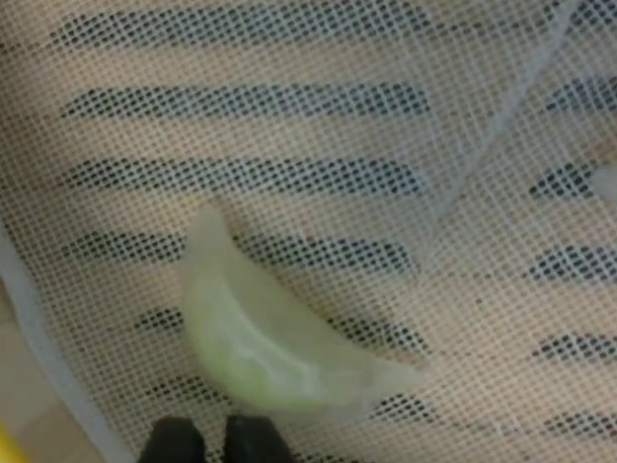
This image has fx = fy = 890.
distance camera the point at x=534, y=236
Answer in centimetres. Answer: Around 16.0 centimetres.
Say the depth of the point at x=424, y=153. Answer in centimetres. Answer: Around 16.0 centimetres.
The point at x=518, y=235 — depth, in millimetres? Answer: Around 160 millimetres.
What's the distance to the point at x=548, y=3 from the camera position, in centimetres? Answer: Around 15.4 centimetres.
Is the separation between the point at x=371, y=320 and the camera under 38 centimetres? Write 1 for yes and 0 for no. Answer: 1
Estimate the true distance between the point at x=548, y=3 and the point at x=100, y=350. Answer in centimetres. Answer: Around 10.2 centimetres.
